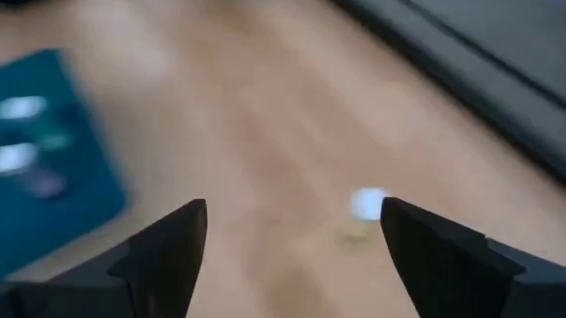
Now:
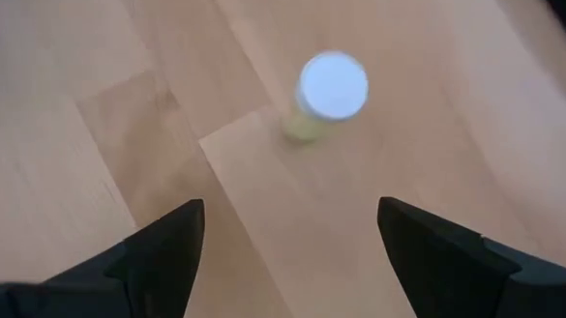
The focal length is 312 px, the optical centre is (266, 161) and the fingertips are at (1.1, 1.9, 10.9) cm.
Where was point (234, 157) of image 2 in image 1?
[314, 254]
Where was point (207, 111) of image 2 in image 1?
[294, 227]
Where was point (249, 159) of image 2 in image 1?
[323, 255]
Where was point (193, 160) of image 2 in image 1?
[290, 258]
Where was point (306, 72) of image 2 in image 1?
[353, 196]
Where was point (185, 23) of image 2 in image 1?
[276, 176]
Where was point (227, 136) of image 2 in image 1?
[308, 241]
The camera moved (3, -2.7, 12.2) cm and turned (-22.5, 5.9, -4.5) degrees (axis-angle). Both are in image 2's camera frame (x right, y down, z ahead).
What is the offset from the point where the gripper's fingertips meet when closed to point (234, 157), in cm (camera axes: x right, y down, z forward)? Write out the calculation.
In image 1: (314, 254)
Lens distortion: small
Corrected for the turn = (314, 254) rotated by (22.5, -5.9, 4.5) degrees = (278, 131)
Shift in x = 278 - 234 = 44 px
Pixels from centre = 278 - 266 = 12 px
Depth = (focal length * move right - pixels from centre * move ahead) / shift = (312 * 3 - 12 * 12.2) / 44 = (936 - 146.4) / 44 = 789.6 / 44 = 17.9 cm
Right of the camera = (x - centre x) * depth / focal length = (234 - 266) * 17.9 / 312 = -1.8 cm
Down from the camera = (y - centre y) * depth / focal length = (157 - 161) * 17.9 / 312 = -0.2 cm
From the fingertips = (right, down, depth) - fingertips = (-1.8, -0.2, 17.9) - (1.1, 1.9, 10.9) = (-2.9, -2.1, 7.0) cm
Between the fingers? no
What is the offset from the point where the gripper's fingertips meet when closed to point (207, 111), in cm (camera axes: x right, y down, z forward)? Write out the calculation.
In image 1: (294, 227)
Lens distortion: small
Corrected for the turn = (294, 227) rotated by (22.5, -5.9, 4.5) degrees = (261, 104)
Shift in x = 261 - 207 = 54 px
Pixels from centre = 261 - 266 = -5 px
Depth = (focal length * move right - pixels from centre * move ahead) / shift = (312 * 3 - (-5) * 12.2) / 54 = (936 - (-61)) / 54 = 997 / 54 = 18.5 cm
Right of the camera = (x - centre x) * depth / focal length = (207 - 266) * 18.5 / 312 = -3.5 cm
Down from the camera = (y - centre y) * depth / focal length = (111 - 161) * 18.5 / 312 = -3.0 cm
From the fingertips = (right, down, depth) - fingertips = (-3.5, -3.0, 18.5) - (1.1, 1.9, 10.9) = (-4.6, -4.9, 7.6) cm
Between the fingers? no
